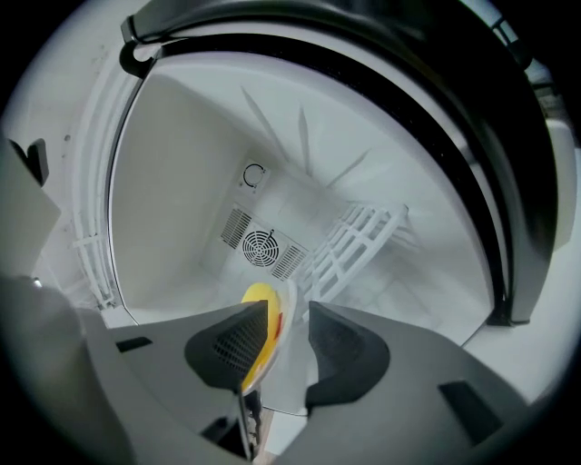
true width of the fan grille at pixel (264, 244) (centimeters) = 8.3
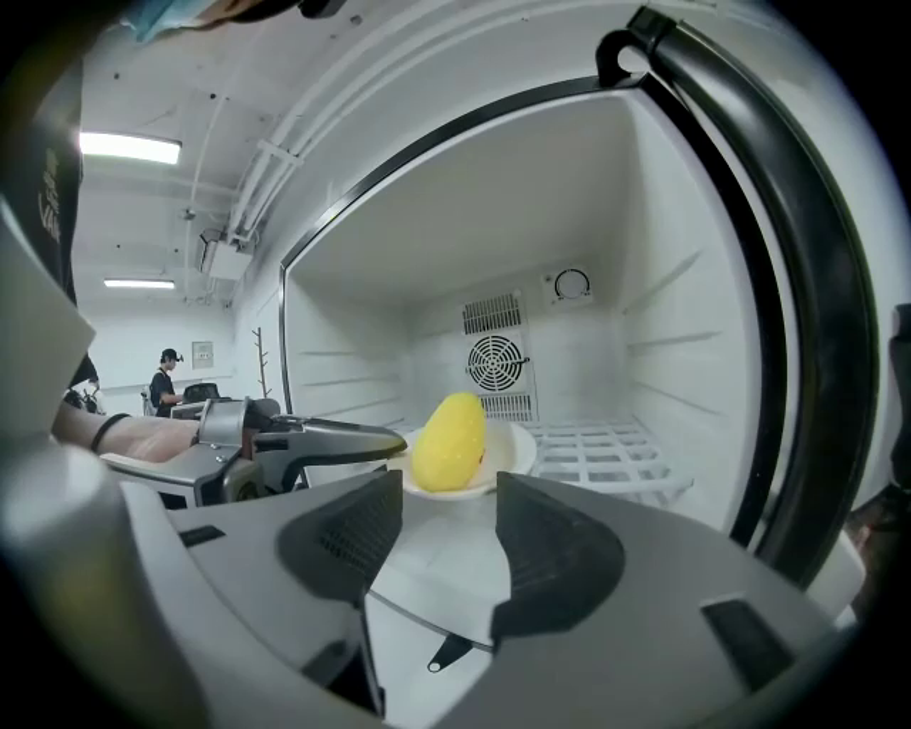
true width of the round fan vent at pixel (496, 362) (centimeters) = 8.3
